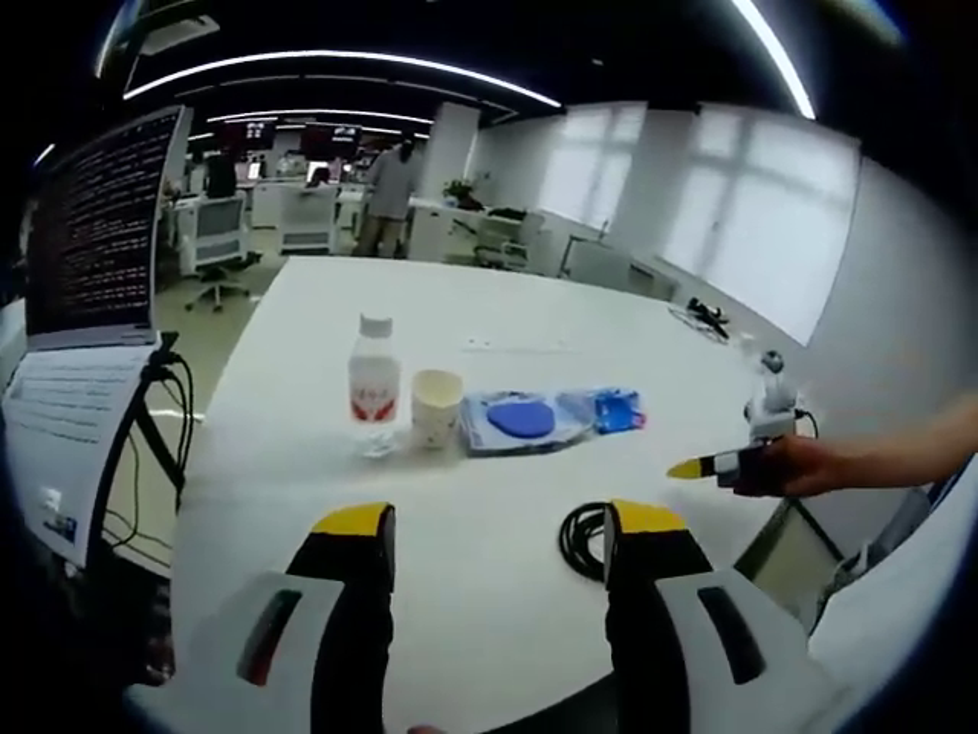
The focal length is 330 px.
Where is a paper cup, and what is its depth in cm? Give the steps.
Pixel: (436, 389)
Endpoints: (433, 447), (438, 370)
Span in the image = sqrt((438 - 433)**2 + (447 - 370)**2) = 77 px
Real span ~ 9.7 cm
Depth = focal length * real span / span in the image = 330 * 9.7 / 77 = 41.6 cm
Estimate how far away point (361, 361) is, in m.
0.296
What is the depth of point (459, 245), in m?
3.848
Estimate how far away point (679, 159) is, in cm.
237.8
